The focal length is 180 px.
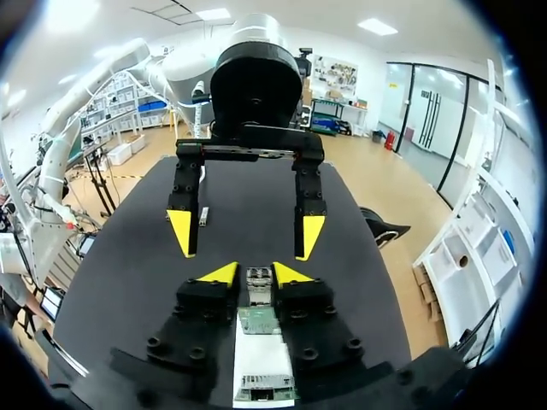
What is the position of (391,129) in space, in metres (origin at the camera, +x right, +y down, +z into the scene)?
(3.010, -1.628, 3.152)

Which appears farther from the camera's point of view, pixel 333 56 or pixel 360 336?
pixel 333 56

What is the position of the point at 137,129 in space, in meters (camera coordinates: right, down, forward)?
(-3.140, -1.766, 3.490)

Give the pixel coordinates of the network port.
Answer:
[258, 277]

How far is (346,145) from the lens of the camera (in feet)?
9.594

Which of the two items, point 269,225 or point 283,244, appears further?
point 269,225

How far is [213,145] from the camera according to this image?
15.1cm

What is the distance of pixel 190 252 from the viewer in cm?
12.5

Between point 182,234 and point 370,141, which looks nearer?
point 182,234

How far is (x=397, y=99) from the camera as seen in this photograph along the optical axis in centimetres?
268.3

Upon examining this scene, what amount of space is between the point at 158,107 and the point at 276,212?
13.579ft

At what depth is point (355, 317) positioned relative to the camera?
22.1 cm

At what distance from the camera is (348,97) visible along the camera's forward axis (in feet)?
10.017

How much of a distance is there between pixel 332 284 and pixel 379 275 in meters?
0.113

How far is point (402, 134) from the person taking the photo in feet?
9.255

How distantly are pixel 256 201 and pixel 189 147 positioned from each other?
0.314 m

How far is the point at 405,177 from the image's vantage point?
221.7 cm

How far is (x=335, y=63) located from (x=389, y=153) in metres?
2.132
